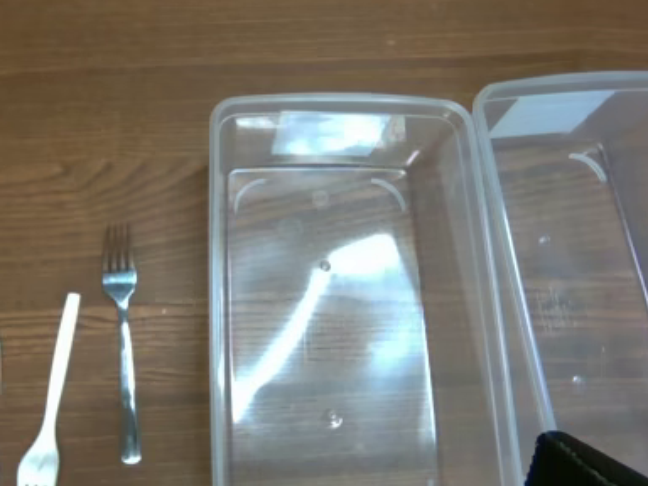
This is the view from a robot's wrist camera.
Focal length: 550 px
Which of point (243,382) and point (534,139) is at the greater distance from the camera?
point (534,139)
what is distance of point (491,363) to the camera
(in inches)
14.8
Which is the far one, point (172,410) or point (355,164)?
point (355,164)
How far is point (81,70) from where the picture was taken (inches)?
18.1
In this picture, how far from the camera is point (469,485) (inches)?
16.8
Between point (243,382) and point (534,139), what's the distance (inches)?
12.8
